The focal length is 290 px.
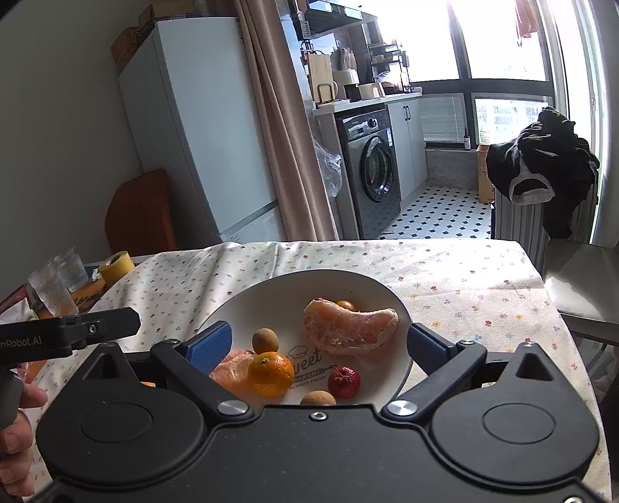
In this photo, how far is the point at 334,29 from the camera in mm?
1799

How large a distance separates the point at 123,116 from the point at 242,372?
1411 mm

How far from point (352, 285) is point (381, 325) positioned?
0.074 m

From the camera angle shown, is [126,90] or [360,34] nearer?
[126,90]

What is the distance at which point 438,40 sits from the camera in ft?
6.033

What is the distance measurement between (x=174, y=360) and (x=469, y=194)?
2573 mm

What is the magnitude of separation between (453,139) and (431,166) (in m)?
0.342

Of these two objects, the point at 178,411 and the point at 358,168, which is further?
the point at 358,168

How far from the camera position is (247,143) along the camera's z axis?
105.5 centimetres

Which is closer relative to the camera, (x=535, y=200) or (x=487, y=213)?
(x=535, y=200)

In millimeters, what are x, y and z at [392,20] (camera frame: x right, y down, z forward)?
(693, -2180, 1949)

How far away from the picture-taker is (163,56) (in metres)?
0.700

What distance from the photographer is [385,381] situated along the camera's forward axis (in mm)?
195

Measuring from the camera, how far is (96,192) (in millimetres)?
1018

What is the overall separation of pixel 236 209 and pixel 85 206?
756mm

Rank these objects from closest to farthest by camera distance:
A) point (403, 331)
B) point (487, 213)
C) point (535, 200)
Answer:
point (403, 331)
point (535, 200)
point (487, 213)

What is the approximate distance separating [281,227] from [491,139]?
2019mm

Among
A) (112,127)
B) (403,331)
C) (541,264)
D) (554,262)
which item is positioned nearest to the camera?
(403,331)

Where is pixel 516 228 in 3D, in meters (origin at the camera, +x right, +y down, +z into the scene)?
(0.769, -0.102, 0.924)

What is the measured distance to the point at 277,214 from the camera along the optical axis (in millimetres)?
1236

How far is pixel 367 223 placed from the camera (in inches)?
70.44

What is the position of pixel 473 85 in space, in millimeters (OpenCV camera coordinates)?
(1320, -1442, 1875)

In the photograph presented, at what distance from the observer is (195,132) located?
87.4 cm
